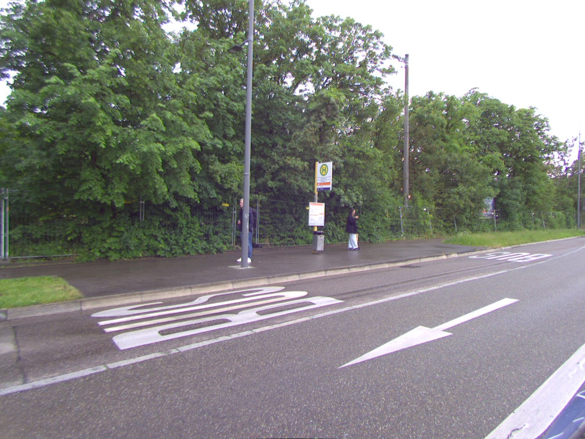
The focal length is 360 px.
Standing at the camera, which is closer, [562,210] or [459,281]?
[459,281]

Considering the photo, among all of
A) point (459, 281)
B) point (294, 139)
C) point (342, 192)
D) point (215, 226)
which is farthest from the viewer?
point (342, 192)

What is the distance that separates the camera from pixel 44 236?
10688 millimetres

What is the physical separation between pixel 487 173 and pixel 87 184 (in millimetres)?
32671

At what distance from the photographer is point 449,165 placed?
1057 inches

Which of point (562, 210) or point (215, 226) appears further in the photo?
point (562, 210)

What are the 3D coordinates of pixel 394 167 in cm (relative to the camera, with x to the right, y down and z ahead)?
(641, -311, 2260)

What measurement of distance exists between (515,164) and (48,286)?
38.0 meters

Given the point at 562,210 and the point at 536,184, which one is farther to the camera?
the point at 562,210

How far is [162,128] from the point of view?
10383 mm

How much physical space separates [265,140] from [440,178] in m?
16.7

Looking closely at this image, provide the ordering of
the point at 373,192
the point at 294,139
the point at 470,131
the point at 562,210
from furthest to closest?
the point at 562,210 > the point at 470,131 > the point at 373,192 > the point at 294,139

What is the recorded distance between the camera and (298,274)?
9451 millimetres

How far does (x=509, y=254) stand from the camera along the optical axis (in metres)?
15.6

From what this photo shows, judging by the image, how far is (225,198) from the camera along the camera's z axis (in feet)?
45.0

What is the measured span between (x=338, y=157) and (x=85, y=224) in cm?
1077

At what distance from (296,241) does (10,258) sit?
403 inches

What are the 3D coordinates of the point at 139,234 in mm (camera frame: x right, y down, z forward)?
(-4889, 451, 11679)

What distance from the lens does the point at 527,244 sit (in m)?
20.4

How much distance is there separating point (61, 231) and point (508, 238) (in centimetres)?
2100

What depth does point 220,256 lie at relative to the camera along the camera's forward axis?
12.3m

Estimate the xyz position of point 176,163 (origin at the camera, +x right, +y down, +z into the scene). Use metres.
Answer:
(-3.50, -1.63, 10.95)

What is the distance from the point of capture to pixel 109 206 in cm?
1138
